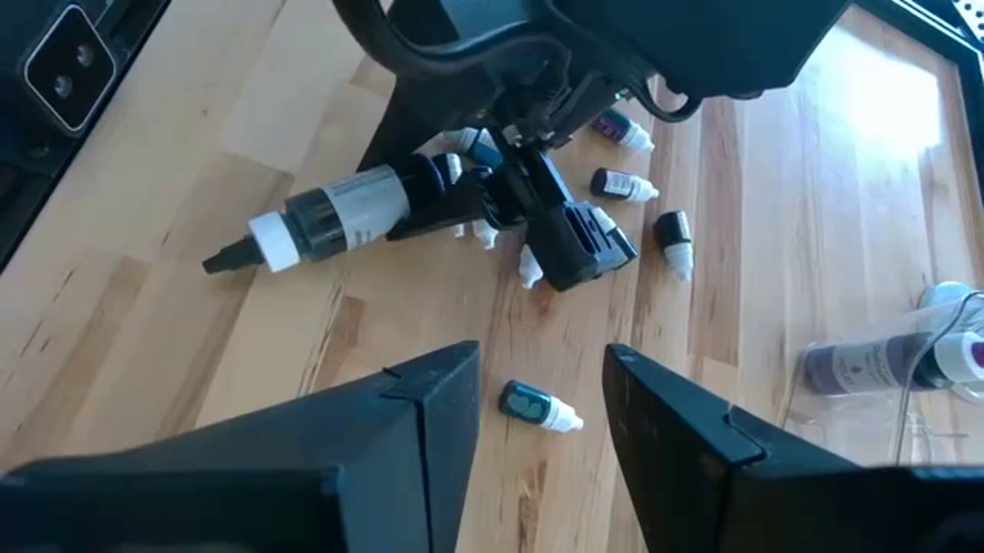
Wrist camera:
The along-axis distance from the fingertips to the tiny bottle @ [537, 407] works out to 14 centimeters.
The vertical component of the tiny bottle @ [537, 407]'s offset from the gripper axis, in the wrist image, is 11 centimeters down.
